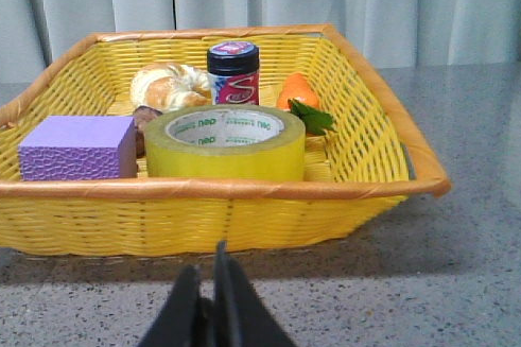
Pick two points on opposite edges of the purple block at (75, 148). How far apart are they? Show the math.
True size ~ 7.4 cm
Endpoints: (18, 148), (135, 148)
Size in the image = 135 - 18 = 117 px
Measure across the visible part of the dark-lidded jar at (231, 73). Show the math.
True size ~ 4.4 cm
Endpoints: (208, 73), (258, 73)
Size in the image = 258 - 208 = 50 px
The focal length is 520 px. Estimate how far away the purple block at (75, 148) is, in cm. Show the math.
Distance from the camera = focal length * true size / size in the image = 520 * 7.4 / 117 = 32.9 cm
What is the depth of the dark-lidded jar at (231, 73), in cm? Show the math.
Distance from the camera = focal length * true size / size in the image = 520 * 4.4 / 50 = 45.8 cm
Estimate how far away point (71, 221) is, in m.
0.29
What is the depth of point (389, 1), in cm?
70.4
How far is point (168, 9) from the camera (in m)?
0.74
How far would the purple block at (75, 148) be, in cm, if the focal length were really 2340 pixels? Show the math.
Distance from the camera = focal length * true size / size in the image = 2340 * 7.4 / 117 = 148.0 cm
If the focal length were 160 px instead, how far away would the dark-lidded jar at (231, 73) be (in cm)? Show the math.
Distance from the camera = focal length * true size / size in the image = 160 * 4.4 / 50 = 14.1 cm
